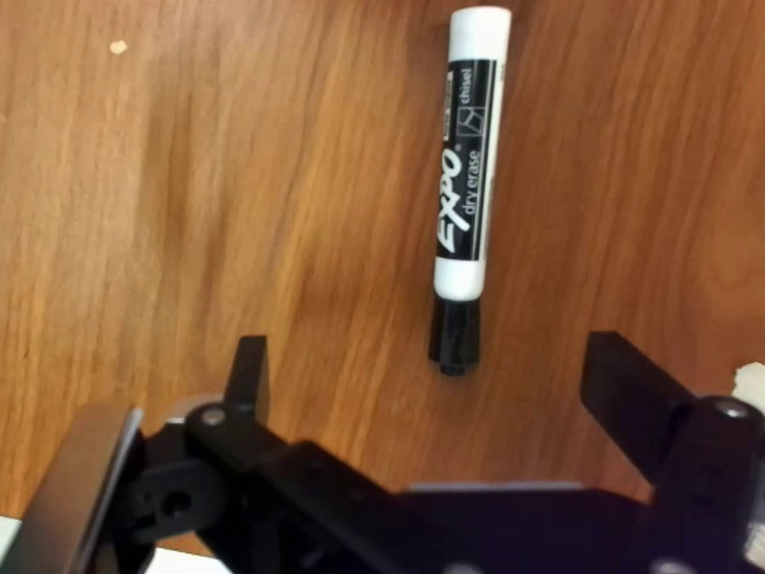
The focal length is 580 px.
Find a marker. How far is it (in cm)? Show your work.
Pixel: (467, 183)
Edge pixels: (439, 188), (493, 193)
Span in pixels = sqrt((493 - 439)^2 + (193 - 188)^2) = 54 px
True span: about 1.8 cm
Distance = focal length * true span / span in pixels = 580 * 1.8 / 54 = 19.3 cm
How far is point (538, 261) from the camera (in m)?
0.207
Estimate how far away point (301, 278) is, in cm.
21.0
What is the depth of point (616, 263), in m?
0.207
